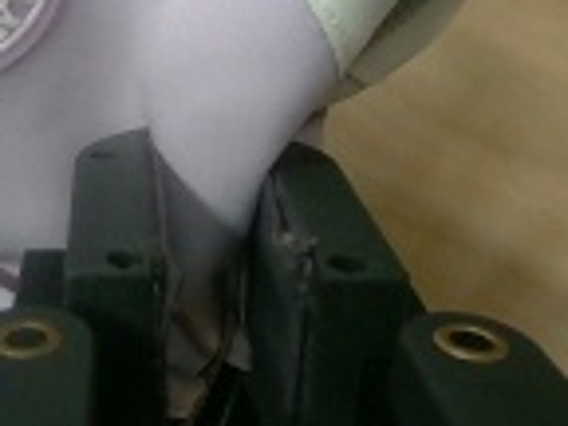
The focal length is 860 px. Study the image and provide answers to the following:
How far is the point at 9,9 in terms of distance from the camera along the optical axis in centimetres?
8.2

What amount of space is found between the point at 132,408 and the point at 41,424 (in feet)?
0.06

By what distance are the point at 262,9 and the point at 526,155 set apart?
167mm

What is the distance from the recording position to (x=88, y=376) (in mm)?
65

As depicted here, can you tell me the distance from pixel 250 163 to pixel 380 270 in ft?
0.07

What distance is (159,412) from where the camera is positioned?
3.11 inches

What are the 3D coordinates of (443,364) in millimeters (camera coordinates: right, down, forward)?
(12, 12, 72)

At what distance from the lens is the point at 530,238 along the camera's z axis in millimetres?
230

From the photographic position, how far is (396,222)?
0.772 feet

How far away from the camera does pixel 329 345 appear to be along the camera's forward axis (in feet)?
0.26

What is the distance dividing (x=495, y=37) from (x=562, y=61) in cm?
1.9

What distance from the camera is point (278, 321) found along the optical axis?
0.287 feet

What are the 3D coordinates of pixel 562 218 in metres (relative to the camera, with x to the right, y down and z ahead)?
(0.067, 0.001, 0.231)

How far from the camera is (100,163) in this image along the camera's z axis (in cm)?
8.9

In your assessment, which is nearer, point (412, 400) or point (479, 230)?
point (412, 400)

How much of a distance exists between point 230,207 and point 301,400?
0.076 feet

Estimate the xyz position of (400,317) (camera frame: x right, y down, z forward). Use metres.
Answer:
(0.010, 0.009, 0.080)

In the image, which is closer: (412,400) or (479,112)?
(412,400)

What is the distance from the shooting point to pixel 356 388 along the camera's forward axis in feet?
0.27
